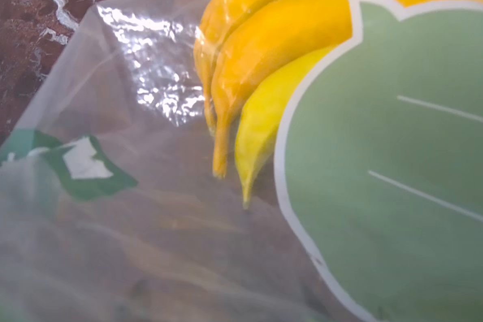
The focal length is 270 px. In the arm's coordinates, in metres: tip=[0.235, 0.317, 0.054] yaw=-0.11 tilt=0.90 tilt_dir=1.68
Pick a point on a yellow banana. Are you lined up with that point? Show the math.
Yellow banana: pixel (315, 20)
Spot straight below the gripper: (245, 283)
Gap right in the image ≈ 0.044 m
Gap up in the image ≈ 0.095 m
Image right, in the arm's axes = (cos(yaw), sin(yaw)) = (cos(-0.11), sin(-0.11)) = (0.994, -0.110)
Image up, in the arm's axes = (-sin(yaw), cos(yaw)) = (0.110, 0.994)
Move = gap right × image right + gap up × image up = 0.044 × (0.994, -0.110) + 0.095 × (0.110, 0.994) = (0.054, 0.090) m
Goal = tip + move = (0.235, 0.317) + (0.054, 0.090) = (0.289, 0.407) m
Distance to move = √(0.054² + 0.090²) = 0.105 m
Lined up (within 0.02 m)? 0.105 ≥ 0.02, so no
